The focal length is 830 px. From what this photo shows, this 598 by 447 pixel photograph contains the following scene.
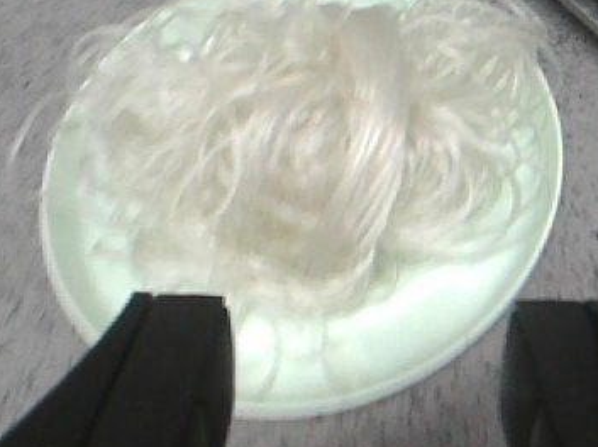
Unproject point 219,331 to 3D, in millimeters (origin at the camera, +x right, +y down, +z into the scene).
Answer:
(-10, 13, 107)

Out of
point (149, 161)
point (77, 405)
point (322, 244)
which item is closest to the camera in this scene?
point (77, 405)

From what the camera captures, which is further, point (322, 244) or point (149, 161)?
point (149, 161)

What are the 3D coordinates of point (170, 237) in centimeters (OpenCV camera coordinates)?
(-3.8, 0.4, 25.4)

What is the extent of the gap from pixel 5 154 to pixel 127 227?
0.241 ft

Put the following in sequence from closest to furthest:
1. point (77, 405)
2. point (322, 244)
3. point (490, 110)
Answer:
1. point (77, 405)
2. point (322, 244)
3. point (490, 110)

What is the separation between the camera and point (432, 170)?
0.246 metres

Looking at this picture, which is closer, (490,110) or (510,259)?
(510,259)

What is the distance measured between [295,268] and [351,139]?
0.043m

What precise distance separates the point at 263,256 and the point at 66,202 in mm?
92

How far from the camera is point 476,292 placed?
10.30 inches

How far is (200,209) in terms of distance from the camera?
0.823 ft

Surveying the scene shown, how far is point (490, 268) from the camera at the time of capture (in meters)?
0.265

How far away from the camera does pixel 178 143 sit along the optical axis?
254mm

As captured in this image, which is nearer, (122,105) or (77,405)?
(77,405)

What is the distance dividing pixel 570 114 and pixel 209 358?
238 millimetres

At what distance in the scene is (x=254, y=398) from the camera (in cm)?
25.6

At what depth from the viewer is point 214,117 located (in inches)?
9.59

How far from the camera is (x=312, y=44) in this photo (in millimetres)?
237

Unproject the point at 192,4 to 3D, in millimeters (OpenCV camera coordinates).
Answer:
(-43, -89, 338)

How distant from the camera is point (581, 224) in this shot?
0.922 feet
